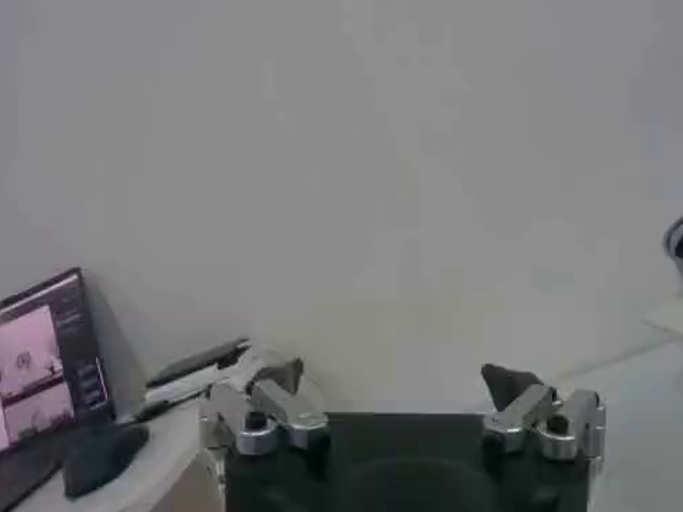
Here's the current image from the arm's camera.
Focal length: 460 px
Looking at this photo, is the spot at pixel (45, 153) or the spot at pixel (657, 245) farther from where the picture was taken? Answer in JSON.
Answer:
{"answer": "spot at pixel (45, 153)"}
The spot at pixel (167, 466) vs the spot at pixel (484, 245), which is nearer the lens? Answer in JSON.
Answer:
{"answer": "spot at pixel (167, 466)"}
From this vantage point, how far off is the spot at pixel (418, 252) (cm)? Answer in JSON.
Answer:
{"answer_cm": 66.7}
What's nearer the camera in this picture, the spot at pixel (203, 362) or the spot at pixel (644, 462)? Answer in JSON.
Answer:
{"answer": "spot at pixel (644, 462)"}
